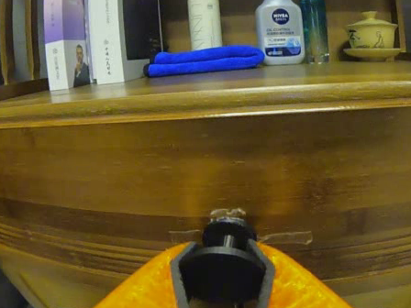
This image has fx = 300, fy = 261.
1. In this picture, how far from the camera is the folded blue cloth at pixel x=204, y=59? [cm] Digits only.
32.6
2. Nearer to camera: the surface at x=21, y=75, or the surface at x=325, y=272?
surface at x=325, y=272
3. depth of the white pump bottle at pixel x=204, y=5 relative to the surface at x=300, y=290, how much more
[cm] Digits only.
25.4
4. Camera distance of the lidded ceramic cup at pixel x=372, y=34? [cm] Digits only.
33.2
